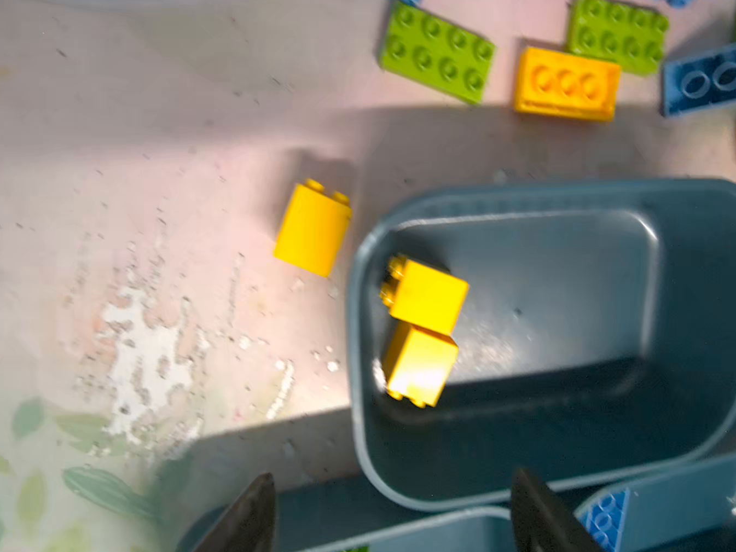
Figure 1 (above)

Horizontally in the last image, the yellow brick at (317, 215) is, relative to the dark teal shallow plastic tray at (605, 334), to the left.
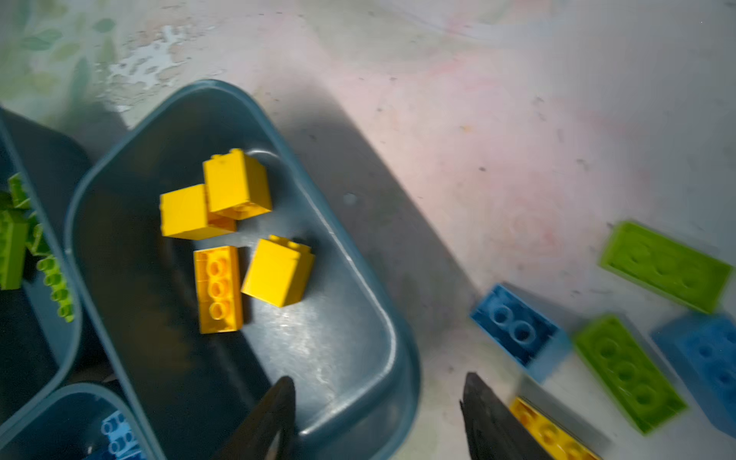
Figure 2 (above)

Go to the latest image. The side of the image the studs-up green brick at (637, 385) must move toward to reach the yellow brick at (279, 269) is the left.
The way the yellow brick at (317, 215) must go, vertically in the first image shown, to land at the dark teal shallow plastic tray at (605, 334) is down.
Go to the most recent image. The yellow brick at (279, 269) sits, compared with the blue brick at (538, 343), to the left in the photo.
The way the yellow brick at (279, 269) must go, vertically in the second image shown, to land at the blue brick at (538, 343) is down.
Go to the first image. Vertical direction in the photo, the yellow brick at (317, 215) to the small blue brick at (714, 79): up.
